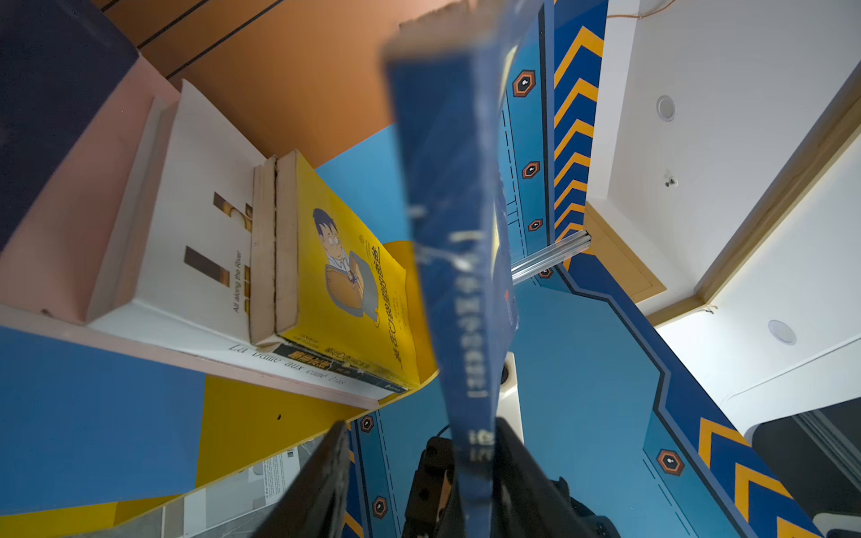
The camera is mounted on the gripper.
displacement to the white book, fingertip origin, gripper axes Move the gripper 11 centimeters to the left, 2 centimeters up and 5 centimeters forward.
